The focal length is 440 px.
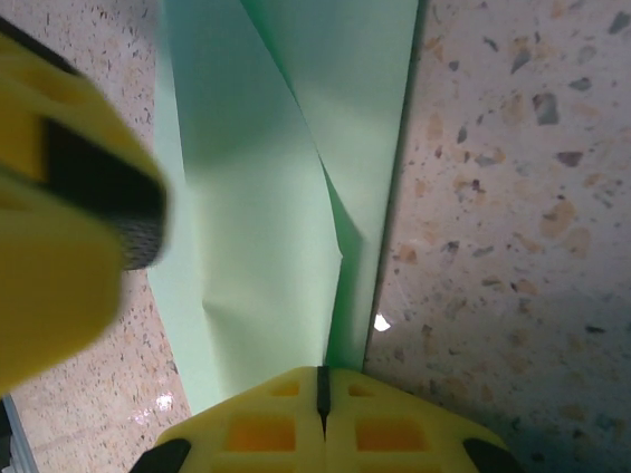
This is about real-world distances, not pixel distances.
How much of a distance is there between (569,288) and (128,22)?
151mm

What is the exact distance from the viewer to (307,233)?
0.308ft

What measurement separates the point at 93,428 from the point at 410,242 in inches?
8.27

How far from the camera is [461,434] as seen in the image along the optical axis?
6.3 centimetres

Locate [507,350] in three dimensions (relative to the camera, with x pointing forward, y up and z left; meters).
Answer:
(0.069, -0.018, -0.030)

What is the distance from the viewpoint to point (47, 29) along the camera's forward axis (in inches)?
7.89

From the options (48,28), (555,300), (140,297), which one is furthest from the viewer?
(48,28)

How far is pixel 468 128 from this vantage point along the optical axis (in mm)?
69

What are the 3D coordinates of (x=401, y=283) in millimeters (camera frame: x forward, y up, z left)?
(81, -9, -16)

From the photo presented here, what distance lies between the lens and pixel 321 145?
0.090 meters

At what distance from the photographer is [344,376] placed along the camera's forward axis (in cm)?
8.5

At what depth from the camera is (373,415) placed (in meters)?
0.070

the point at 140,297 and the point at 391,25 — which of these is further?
the point at 140,297

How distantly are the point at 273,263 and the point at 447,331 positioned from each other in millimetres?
44

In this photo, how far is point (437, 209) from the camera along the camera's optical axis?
0.074 m

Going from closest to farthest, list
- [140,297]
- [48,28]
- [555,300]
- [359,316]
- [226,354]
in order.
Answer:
1. [555,300]
2. [359,316]
3. [226,354]
4. [140,297]
5. [48,28]

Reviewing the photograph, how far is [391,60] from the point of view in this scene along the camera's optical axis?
0.077 meters

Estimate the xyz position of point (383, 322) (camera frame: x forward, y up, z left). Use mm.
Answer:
(85, -17, -13)

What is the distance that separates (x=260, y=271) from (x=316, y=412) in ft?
0.141

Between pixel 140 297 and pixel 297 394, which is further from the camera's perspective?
pixel 140 297

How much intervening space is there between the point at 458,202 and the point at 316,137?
0.033 meters

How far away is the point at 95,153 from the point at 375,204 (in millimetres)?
48

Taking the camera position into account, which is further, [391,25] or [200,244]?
[200,244]
